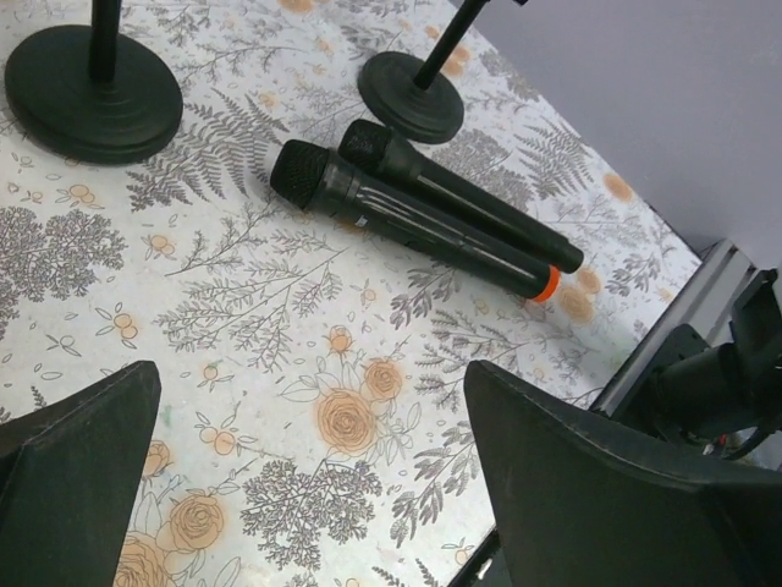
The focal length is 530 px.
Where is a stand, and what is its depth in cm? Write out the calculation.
Location: (94, 98)
Edge pixels: (47, 29), (140, 160)
Apparent size = √((140 − 47)² + (160 − 29)²) = 161 px
True size ≈ 11.4 cm
Depth = focal length × true size ÷ apparent size = 530 × 11.4 ÷ 161 = 37.5 cm
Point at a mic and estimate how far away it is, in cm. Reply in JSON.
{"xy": [314, 180], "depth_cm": 36.1}
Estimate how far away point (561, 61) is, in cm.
67.6
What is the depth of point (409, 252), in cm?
41.7
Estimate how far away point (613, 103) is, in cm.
65.5
